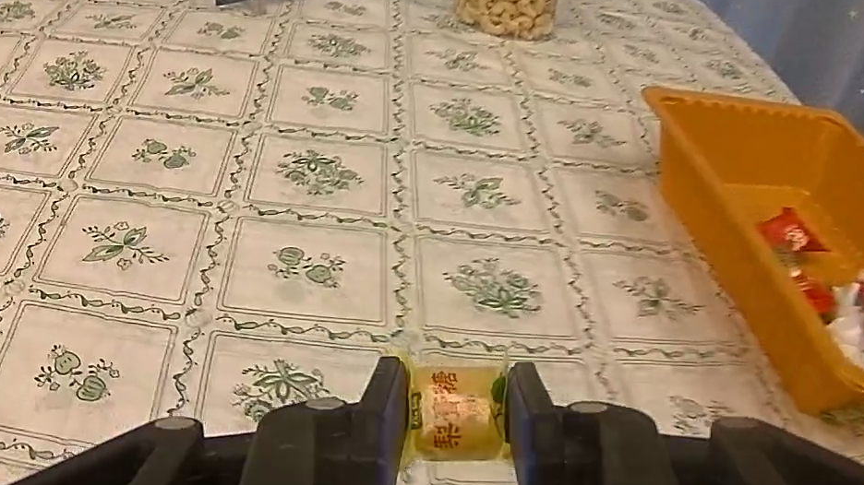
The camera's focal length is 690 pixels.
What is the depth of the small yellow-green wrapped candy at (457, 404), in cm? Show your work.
Physical size ≈ 2.0 cm
Opposite edges: (457, 364), (459, 460)
Size in pixels = √((459 − 457)² + (460 − 364)²) = 96 px
Distance = focal length × physical size / size in pixels = 690 × 2.0 / 96 = 14.4 cm
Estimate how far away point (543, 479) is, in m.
0.097
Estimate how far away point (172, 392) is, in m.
0.278
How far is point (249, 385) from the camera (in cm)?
29.1
